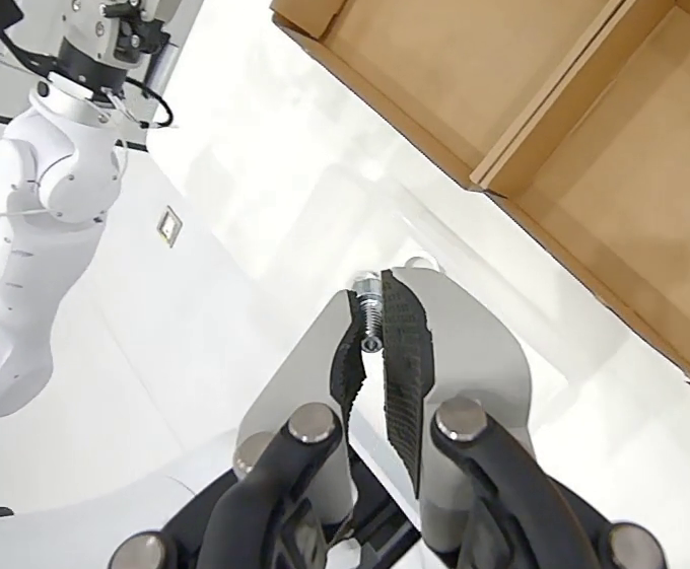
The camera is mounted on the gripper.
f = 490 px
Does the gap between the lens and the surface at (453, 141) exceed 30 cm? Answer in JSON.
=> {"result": true}
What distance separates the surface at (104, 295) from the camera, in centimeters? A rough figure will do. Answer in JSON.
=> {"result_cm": 229}
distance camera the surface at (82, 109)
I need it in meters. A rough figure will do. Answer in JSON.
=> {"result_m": 0.49}
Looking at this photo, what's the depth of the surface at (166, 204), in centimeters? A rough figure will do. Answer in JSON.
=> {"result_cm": 193}
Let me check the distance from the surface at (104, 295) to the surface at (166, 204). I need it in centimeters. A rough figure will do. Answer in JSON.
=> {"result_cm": 63}
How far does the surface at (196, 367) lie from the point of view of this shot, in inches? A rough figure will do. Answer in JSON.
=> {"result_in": 74}
